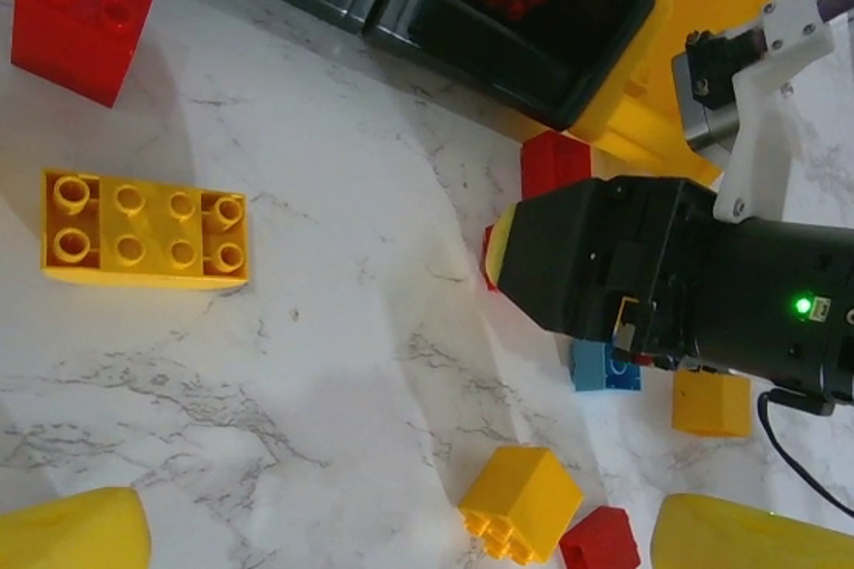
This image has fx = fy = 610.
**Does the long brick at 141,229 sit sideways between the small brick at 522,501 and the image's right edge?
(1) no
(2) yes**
1

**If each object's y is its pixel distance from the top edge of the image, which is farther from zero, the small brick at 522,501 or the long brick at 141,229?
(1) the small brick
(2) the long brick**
1

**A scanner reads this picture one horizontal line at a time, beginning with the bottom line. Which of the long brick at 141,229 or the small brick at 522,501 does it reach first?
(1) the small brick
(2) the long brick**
1

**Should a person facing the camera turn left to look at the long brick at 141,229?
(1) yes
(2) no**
2

